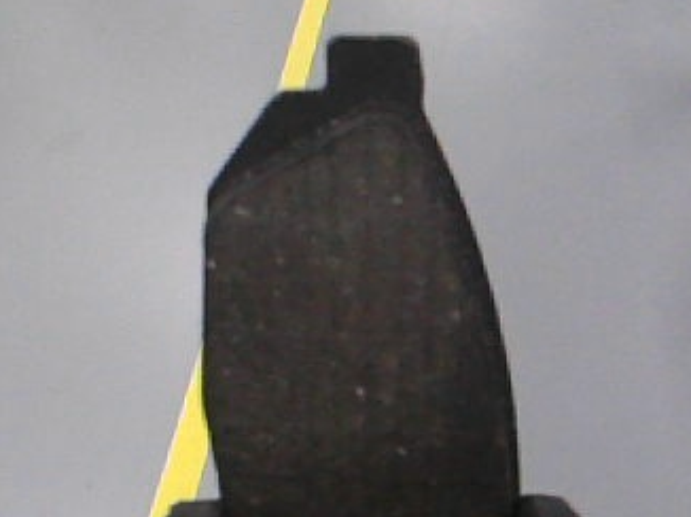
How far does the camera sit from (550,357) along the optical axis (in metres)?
1.498

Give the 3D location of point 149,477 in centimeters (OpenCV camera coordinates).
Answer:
(-26.1, 29.2, 138.4)

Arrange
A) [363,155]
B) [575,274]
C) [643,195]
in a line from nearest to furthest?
[363,155]
[575,274]
[643,195]

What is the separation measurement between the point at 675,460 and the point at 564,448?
14.0 centimetres

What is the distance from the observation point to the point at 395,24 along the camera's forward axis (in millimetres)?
2270

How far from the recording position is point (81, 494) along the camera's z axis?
1372 mm

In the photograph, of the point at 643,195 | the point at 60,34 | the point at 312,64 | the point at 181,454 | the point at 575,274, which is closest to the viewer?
the point at 181,454

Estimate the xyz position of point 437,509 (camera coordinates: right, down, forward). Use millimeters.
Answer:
(11, 29, 120)

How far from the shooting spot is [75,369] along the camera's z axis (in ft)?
5.096

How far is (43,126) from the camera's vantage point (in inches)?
82.12

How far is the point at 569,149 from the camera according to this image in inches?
74.29

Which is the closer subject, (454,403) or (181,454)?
(454,403)

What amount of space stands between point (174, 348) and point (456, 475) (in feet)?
4.857

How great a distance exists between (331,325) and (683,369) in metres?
1.430

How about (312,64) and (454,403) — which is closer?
(454,403)

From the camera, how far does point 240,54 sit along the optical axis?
2248 millimetres

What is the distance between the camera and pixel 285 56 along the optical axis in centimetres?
222.3

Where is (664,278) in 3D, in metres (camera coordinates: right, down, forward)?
(0.491, 0.031, 1.606)

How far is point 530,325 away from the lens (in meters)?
1.549

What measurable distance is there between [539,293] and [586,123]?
0.476 m

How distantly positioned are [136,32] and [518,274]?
114.7cm

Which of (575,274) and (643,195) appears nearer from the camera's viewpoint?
(575,274)

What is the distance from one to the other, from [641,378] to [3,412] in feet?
2.967
